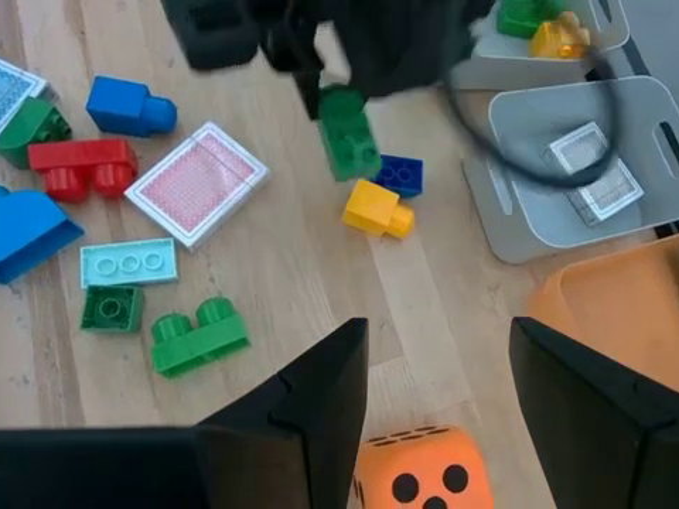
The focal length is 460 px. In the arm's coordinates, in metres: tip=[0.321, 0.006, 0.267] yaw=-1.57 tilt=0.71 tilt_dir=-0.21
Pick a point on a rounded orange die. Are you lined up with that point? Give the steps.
Rounded orange die: pixel (416, 474)
Spot straight below the gripper: (345, 391)
Offset right in the image ≈ 0.039 m
Offset up in the image ≈ -0.051 m
Image right, in the arm's axes = (cos(yaw), sin(yaw)) = (cos(-1.57), sin(-1.57)) = (0.001, -1.000)
Image up, in the arm's axes = (-sin(yaw), cos(yaw)) = (1.000, 0.001)
Move = offset right × image right + offset up × image up = 0.039 × (0.001, -1.000) + (-0.051) × (1.000, 0.001) = (-0.051, -0.039) m
Target = tip + move = (0.321, 0.006) + (-0.051, -0.039) = (0.270, -0.033) m
Distance to move = √((-0.051)² + (-0.039)²) = 0.064 m
Lined up (within 0.02 m)? 0.064 ≥ 0.02, so no
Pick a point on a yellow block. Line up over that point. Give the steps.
Yellow block: pixel (375, 211)
Spot straight below the gripper: (345, 391)
Offset right in the image ≈ 0.015 m
Offset up in the image ≈ 0.141 m
Image right, in the arm's axes = (cos(yaw), sin(yaw)) = (cos(-1.57), sin(-1.57)) = (0.001, -1.000)
Image up, in the arm's axes = (-sin(yaw), cos(yaw)) = (1.000, 0.001)
Move = offset right × image right + offset up × image up = 0.015 × (0.001, -1.000) + 0.141 × (1.000, 0.001) = (0.141, -0.015) m
Target = tip + move = (0.321, 0.006) + (0.141, -0.015) = (0.462, -0.009) m
Distance to move = √(0.141² + (-0.015)²) = 0.142 m
Lined up to begin with (within 0.02 m)? 0.142 ≥ 0.02, so no
